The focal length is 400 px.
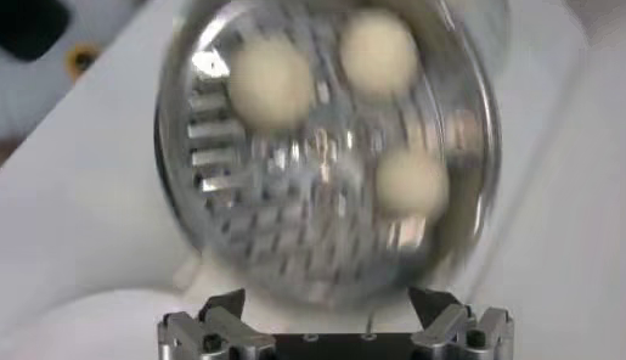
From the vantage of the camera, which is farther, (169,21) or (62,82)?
(62,82)

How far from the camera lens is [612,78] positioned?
665 millimetres

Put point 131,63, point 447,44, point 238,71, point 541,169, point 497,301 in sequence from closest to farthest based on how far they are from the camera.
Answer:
point 238,71 < point 447,44 < point 131,63 < point 497,301 < point 541,169

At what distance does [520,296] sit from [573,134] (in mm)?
297

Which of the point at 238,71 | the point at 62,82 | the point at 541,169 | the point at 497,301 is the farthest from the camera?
the point at 62,82

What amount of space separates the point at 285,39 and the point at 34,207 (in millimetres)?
311

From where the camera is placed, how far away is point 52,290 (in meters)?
0.41

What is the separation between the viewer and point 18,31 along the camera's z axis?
82.7 centimetres

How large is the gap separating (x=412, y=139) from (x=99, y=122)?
0.34 m

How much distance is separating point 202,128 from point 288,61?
91 mm

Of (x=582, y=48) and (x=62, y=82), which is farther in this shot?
(x=62, y=82)

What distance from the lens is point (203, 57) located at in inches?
13.68

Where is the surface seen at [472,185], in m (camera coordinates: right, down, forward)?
(0.150, 0.005, 0.377)

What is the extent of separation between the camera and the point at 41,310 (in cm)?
40.4

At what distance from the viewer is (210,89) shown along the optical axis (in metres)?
0.35

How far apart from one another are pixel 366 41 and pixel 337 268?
0.21m

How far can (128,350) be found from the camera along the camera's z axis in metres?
0.42

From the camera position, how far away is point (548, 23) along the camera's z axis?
733 mm

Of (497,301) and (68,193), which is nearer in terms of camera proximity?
(68,193)

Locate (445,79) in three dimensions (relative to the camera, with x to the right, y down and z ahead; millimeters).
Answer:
(132, -99, 404)

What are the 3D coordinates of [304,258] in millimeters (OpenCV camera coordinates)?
(-8, 72, 366)

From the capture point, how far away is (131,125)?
460 millimetres

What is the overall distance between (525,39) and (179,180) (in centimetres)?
68.0
